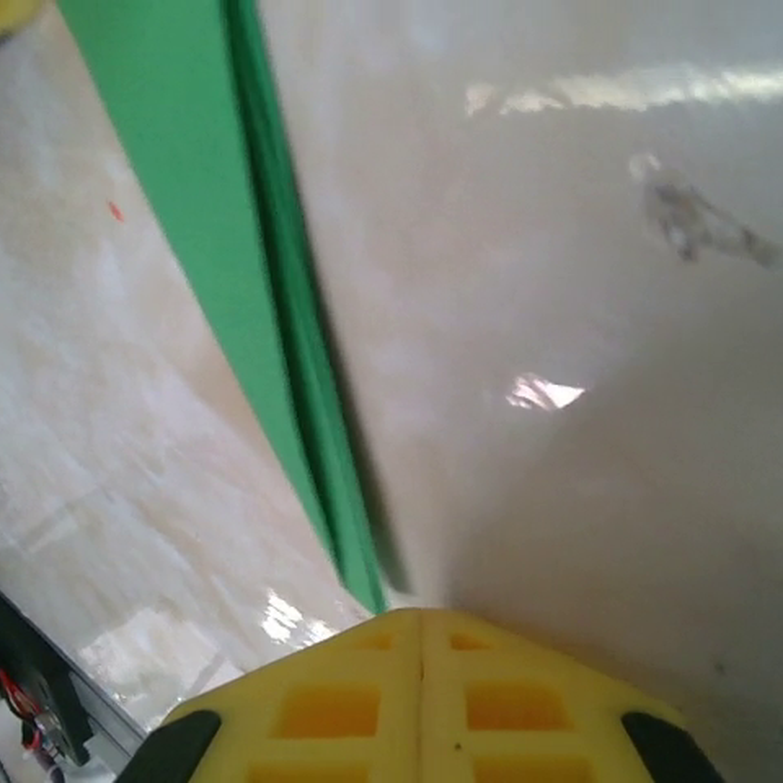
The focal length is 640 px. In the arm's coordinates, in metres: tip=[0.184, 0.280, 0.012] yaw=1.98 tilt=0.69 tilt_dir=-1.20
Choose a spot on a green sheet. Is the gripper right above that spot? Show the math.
Green sheet: pixel (180, 66)
Spot straight below the gripper: (446, 621)
Gap right in the image ≈ -0.041 m
Gap up in the image ≈ 0.077 m
Image right, in the arm's axes = (cos(yaw), sin(yaw)) = (cos(1.98), sin(1.98)) = (-0.398, 0.917)
Image up, in the arm's axes = (-sin(yaw), cos(yaw)) = (-0.917, -0.398)
Move = gap right × image right + gap up × image up = -0.041 × (-0.398, 0.917) + 0.077 × (-0.917, -0.398) = (-0.054, -0.068) m
Goal = tip + move = (0.184, 0.280) + (-0.054, -0.068) = (0.130, 0.212) m
Length of the move = √((-0.054)² + (-0.068)²) = 0.087 m
Lined up (within 0.02 m)? 0.087 ≥ 0.02, so no
